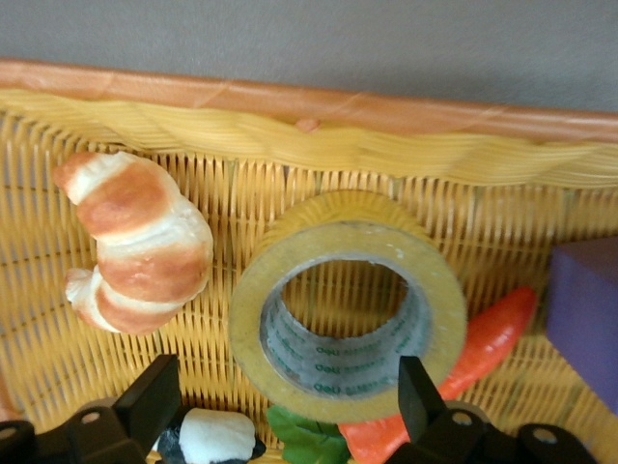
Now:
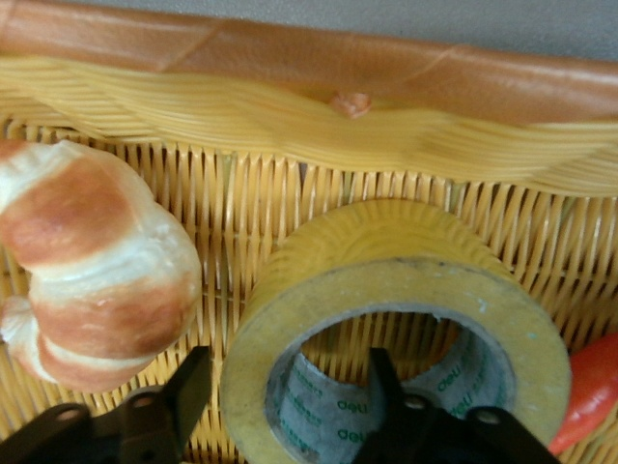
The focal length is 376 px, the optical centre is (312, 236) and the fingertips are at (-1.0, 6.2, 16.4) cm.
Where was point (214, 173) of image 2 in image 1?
[222, 174]
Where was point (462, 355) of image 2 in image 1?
[407, 307]
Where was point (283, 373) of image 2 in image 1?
[271, 309]
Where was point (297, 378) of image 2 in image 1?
[285, 326]
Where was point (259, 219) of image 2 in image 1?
[255, 208]
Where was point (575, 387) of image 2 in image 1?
[489, 326]
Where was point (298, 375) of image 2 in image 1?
[286, 325]
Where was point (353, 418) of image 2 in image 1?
[328, 358]
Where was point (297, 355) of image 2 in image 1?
[282, 302]
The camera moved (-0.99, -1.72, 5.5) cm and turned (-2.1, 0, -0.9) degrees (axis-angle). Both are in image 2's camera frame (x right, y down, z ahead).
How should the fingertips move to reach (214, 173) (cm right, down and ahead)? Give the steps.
Match in image 1: (222, 174)
Lens distortion: small
With the camera's turn undone = (222, 174) rotated by (2.1, 0, 0.9) degrees = (222, 158)
Shift in y = 158 − 173 = -15 px
Pixels from centre = 158 − 236 = -78 px
Depth = (focal length × move down − pixels from centre × move ahead) / shift = (376 × (-1.72) − (-78) × 5.5) / (-15) = (-646.72 − (-429)) / (-15) = -217.72 / (-15) = 14.5 cm
Right of the camera = (x − centre x) × depth / focal length = (214 − 312) × 14.5 / 376 = -3.8 cm
Down from the camera = (y − centre y) × depth / focal length = (173 − 236) × 14.5 / 376 = -2.4 cm
Offset = (right, down, depth) − fingertips = (-3.8, -2.4, 14.5) − (-1.0, 6.2, 16.4) = (-2.8, -8.6, -1.9) cm
Would closing now pinch that exact spot? no
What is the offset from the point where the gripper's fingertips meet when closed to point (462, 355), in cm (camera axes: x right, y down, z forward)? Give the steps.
Match in image 1: (407, 307)
Lens distortion: small
With the camera's turn undone = (407, 307) rotated by (2.1, 0, 0.9) degrees = (405, 294)
Shift in y = 294 − 355 = -61 px
Pixels from centre = 294 − 236 = 58 px
Depth = (focal length × move down − pixels from centre × move ahead) / shift = (376 × (-1.72) − 58 × 5.5) / (-61) = (-646.72 − 319) / (-61) = -965.72 / (-61) = 15.8 cm
Right of the camera = (x − centre x) × depth / focal length = (462 − 312) × 15.8 / 376 = 6.3 cm
Down from the camera = (y − centre y) × depth / focal length = (355 − 236) × 15.8 / 376 = 5.0 cm
Offset = (right, down, depth) − fingertips = (6.3, 5.0, 15.8) − (-1.0, 6.2, 16.4) = (7.3, -1.2, -0.6) cm
Would closing now pinch that exact spot? no
